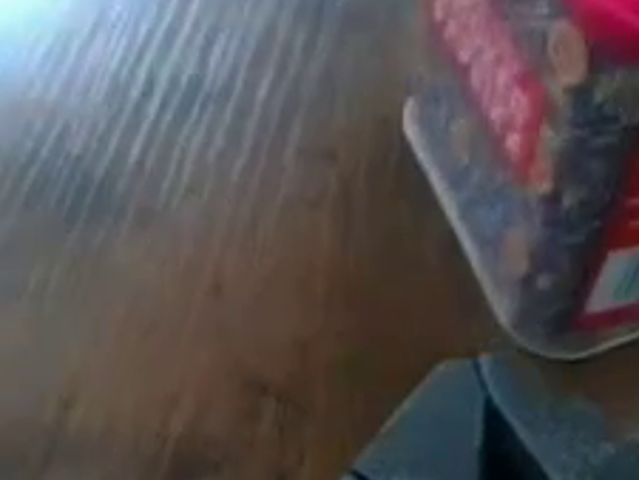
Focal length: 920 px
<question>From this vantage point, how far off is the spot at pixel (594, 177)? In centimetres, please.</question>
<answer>11.3 centimetres.</answer>
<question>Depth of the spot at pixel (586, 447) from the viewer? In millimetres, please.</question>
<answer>76 millimetres.</answer>
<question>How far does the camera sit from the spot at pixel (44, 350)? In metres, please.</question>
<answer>0.161 metres.</answer>
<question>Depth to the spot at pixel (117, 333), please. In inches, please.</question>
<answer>6.4 inches.</answer>
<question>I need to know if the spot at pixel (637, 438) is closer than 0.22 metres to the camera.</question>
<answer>Yep.</answer>
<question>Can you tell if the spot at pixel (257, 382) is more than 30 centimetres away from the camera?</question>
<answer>Nope.</answer>
